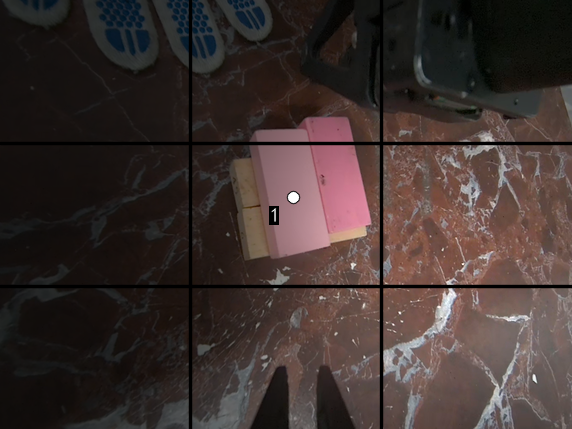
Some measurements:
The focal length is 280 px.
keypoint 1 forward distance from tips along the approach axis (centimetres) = 7.1
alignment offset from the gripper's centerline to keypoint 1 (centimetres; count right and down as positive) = [-0.3, -3.4]
